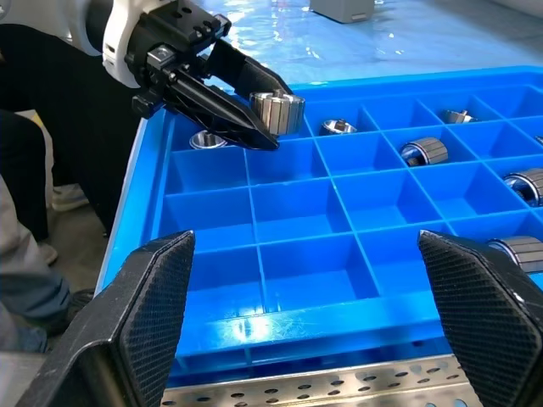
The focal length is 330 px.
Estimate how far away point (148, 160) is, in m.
0.220
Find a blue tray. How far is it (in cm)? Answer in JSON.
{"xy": [308, 280], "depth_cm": 19.9}
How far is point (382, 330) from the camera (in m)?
0.128
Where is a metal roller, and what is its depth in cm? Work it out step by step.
Position in the image: (280, 110)
Opposite edges: (257, 115), (304, 109)
Apparent size = sqrt((304 - 257)^2 + (115 - 109)^2) = 47 px
Real size: about 3.0 cm
Depth = focal length * real size / apparent size = 330 * 3.0 / 47 = 21.1 cm
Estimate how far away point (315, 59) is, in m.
0.492
